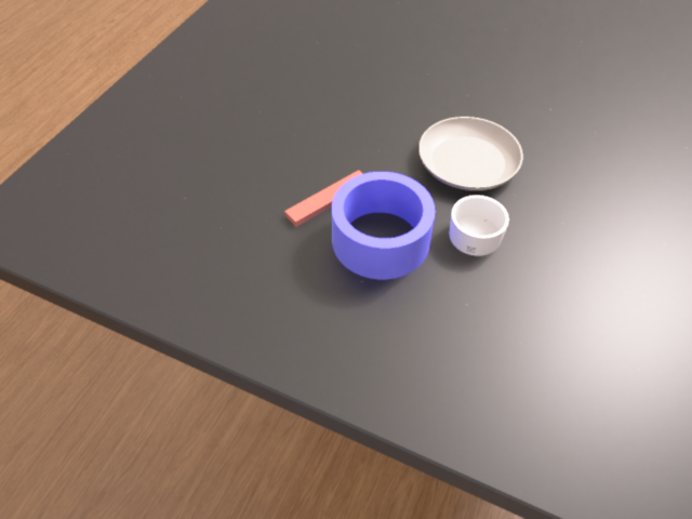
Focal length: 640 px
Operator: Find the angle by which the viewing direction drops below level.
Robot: 52 deg
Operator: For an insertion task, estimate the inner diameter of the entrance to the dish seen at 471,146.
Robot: 11.0cm
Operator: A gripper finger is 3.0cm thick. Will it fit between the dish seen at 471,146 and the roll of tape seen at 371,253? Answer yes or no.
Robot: yes
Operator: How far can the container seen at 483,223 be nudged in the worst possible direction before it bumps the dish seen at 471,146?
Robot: 2.4cm
